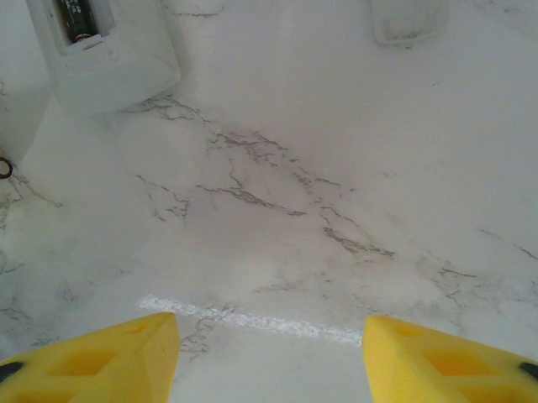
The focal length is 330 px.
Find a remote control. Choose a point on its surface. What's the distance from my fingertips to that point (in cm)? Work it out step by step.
Where the fingertips would meet: pixel (270, 331), depth ≈ 9.3 cm
Remote control: pixel (126, 71), depth ≈ 12.0 cm
Ahead = object depth - fingertip depth = 12.0 - 9.3 = 2.7 cm
Right of the fingertips ≈ -5.2 cm
Down from the fingertips ≈ -8.4 cm
Distance = √(ahead² + right² + down²) = √(2.7² + (-5.2)² + (-8.4)²) = 10.2 cm
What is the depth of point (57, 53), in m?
0.120
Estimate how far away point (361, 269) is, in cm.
13.5
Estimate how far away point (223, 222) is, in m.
0.142
